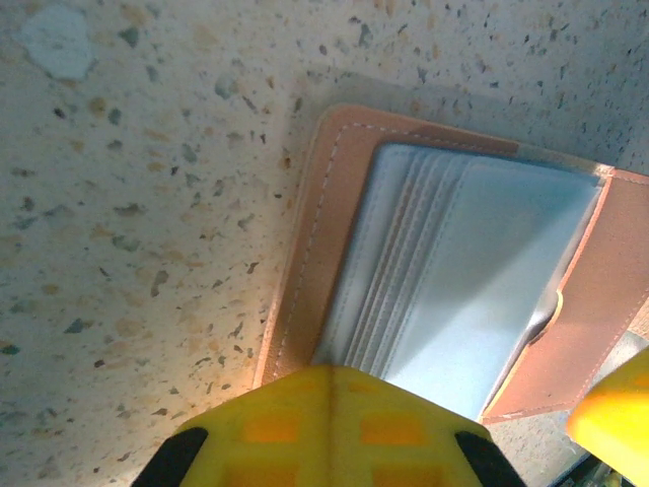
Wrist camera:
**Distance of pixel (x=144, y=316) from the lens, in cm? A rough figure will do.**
7cm

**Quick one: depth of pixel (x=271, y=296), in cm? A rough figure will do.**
8cm

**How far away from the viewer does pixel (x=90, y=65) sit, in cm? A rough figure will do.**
5cm

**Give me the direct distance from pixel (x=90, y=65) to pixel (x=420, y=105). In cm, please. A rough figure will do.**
6cm

